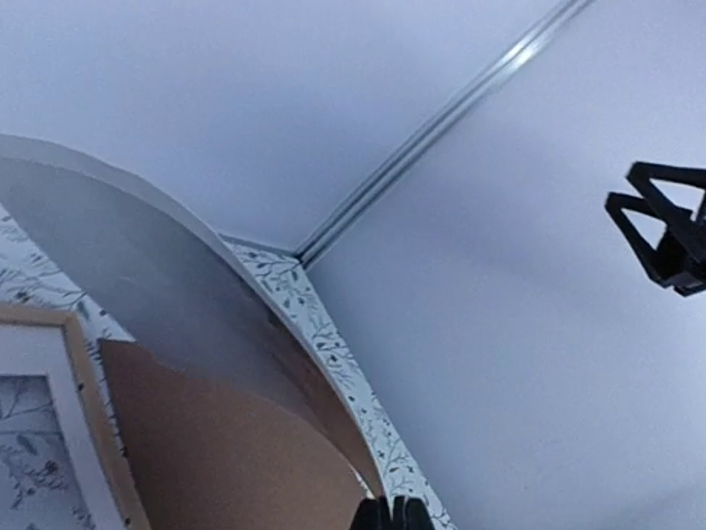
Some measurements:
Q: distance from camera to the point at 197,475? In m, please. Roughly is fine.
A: 0.43 meters.
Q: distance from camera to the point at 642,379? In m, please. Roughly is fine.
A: 0.60 meters.
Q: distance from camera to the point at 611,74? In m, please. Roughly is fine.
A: 0.70 meters.
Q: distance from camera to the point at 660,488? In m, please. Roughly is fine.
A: 0.55 meters.
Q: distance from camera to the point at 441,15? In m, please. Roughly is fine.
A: 0.65 meters.
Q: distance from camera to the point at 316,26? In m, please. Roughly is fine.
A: 0.58 meters.
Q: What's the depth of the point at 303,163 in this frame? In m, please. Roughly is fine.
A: 0.77 meters.
